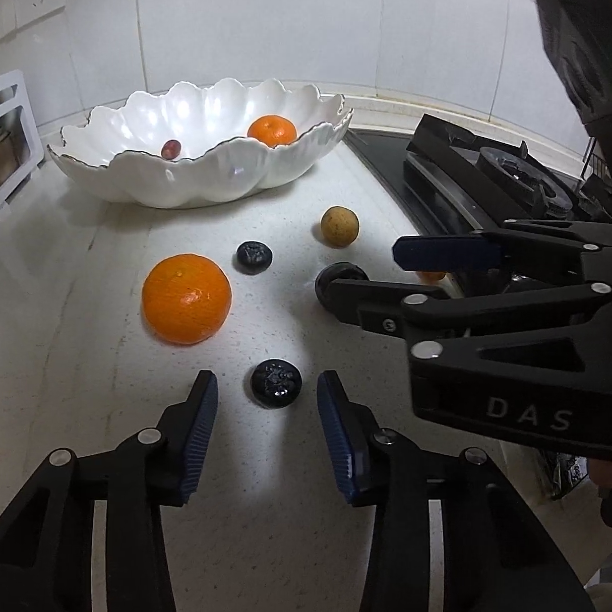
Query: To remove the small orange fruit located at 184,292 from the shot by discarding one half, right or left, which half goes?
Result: left
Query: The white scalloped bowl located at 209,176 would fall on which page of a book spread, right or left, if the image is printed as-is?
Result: left
